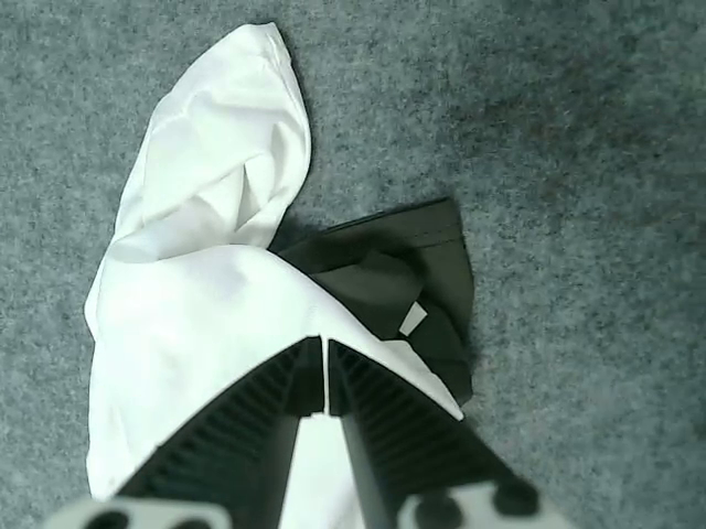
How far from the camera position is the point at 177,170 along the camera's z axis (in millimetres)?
216

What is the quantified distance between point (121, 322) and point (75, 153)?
0.100 m

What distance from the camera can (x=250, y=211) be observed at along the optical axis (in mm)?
226

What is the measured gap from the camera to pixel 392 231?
21.9 centimetres

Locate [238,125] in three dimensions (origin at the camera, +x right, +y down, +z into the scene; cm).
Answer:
(-4.7, -5.9, 21.1)

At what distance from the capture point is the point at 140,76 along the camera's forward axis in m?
0.236

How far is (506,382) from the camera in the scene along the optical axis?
0.758ft

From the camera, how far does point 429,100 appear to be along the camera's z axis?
21.6 cm

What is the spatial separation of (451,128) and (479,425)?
0.138 metres

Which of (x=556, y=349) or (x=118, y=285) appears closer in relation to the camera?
(x=118, y=285)

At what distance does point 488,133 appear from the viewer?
21.4 cm

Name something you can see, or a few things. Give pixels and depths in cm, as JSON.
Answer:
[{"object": "dark shirt", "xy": [408, 276], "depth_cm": 21.0}, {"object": "crumpled white shirt", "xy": [210, 276], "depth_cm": 20.0}]

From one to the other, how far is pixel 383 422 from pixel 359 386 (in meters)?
0.015

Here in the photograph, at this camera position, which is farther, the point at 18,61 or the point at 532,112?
the point at 18,61

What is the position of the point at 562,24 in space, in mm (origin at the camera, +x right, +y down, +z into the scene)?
(86, -98, 203)

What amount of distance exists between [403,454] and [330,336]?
10.1 centimetres

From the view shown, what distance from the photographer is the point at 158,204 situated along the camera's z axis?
21.8 centimetres
